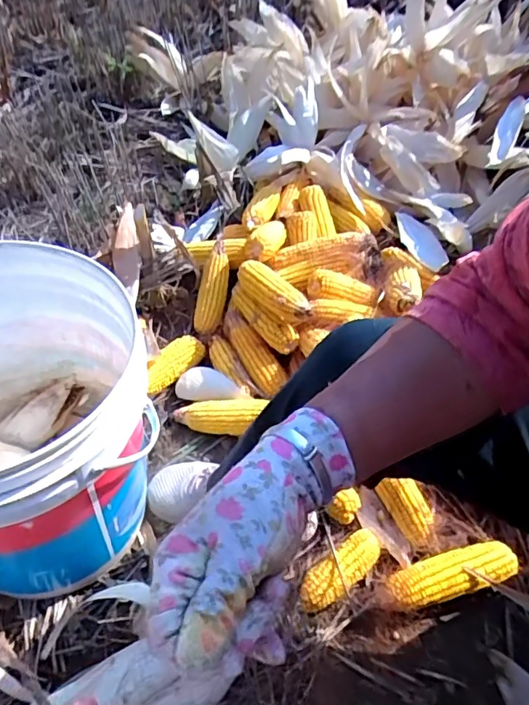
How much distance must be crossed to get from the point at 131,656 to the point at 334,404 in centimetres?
49.8

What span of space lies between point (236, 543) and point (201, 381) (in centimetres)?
63.2

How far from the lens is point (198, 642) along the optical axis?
0.237 meters

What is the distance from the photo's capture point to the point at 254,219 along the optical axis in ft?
3.440

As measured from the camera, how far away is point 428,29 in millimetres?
1190

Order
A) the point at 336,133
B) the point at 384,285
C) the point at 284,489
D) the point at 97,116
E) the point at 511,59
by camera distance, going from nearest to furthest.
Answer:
the point at 284,489 → the point at 384,285 → the point at 511,59 → the point at 336,133 → the point at 97,116

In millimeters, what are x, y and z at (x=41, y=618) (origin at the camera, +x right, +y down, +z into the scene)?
(-295, 353, 680)

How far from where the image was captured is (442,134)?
42.52 inches

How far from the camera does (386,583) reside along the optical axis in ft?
2.218

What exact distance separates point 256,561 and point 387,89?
4.022 feet

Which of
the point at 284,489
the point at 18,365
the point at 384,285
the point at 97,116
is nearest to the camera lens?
the point at 284,489

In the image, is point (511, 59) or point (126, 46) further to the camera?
point (126, 46)

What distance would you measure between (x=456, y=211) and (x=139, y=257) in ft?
2.184

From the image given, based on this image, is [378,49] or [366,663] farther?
[378,49]

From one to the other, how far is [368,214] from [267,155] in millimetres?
266

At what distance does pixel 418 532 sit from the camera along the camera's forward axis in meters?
0.709

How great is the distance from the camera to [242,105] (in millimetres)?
1254

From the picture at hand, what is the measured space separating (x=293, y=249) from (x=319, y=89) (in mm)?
471

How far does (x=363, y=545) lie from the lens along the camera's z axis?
0.696 m

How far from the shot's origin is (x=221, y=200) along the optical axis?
112.8 centimetres

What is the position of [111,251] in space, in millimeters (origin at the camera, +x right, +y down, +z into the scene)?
(-281, -185, 941)

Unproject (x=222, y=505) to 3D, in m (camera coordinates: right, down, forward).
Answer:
(-0.022, 0.081, 0.272)

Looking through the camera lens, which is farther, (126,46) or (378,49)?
(126,46)
